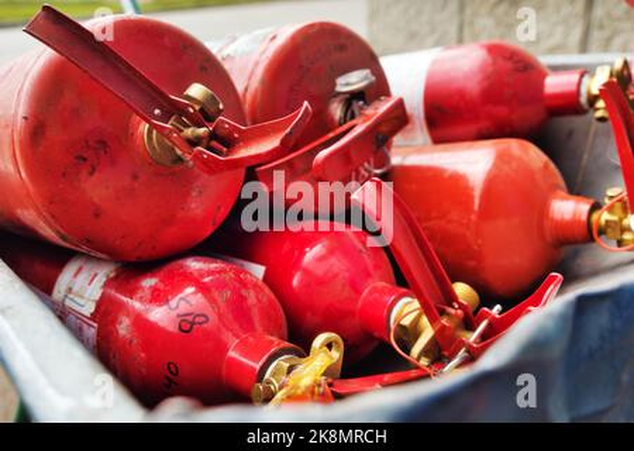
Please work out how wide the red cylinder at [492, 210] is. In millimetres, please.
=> 140 mm.
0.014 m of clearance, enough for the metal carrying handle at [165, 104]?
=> Nope.
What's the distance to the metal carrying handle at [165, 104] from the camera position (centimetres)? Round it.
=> 70 cm.
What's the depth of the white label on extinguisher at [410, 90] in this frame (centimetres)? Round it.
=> 101 cm.
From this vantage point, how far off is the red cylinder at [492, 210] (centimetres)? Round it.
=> 86 cm.
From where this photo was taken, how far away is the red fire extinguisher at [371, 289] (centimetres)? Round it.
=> 80 cm.
